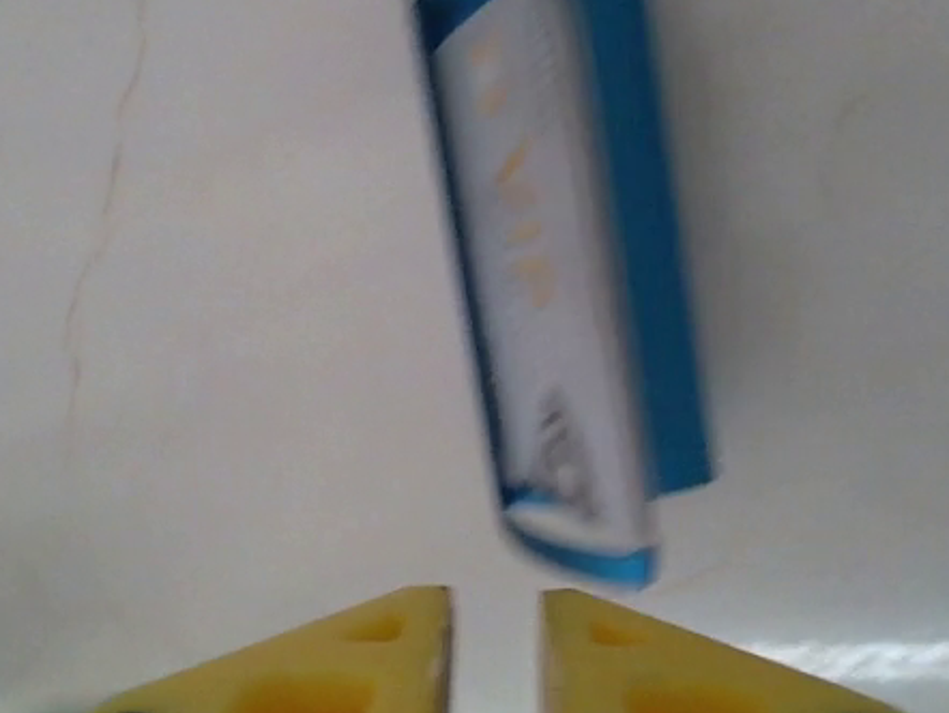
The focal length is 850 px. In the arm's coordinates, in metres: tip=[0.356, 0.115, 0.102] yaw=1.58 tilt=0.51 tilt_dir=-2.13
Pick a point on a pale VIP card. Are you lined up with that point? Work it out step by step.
Pale VIP card: pixel (512, 71)
Spot straight below the gripper: (611, 491)
Error right in the picture ≈ -0.021 m
Error up in the picture ≈ 0.064 m
Picture right, in the arm's axes = (cos(yaw), sin(yaw)) = (cos(1.58), sin(1.58)) = (-0.009, 1.000)
Picture up, in the arm's axes = (-sin(yaw), cos(yaw)) = (-1.000, -0.009)
Move = error right × picture right + error up × picture up = -0.021 × (-0.009, 1.000) + 0.064 × (-1.000, -0.009) = (-0.064, -0.022) m
New position = tip + move = (0.356, 0.115) + (-0.064, -0.022) = (0.292, 0.093) m
Length of the move = √((-0.064)² + (-0.022)²) = 0.068 m
Lined up (within 0.02 m)? 0.068 ≥ 0.02, so no
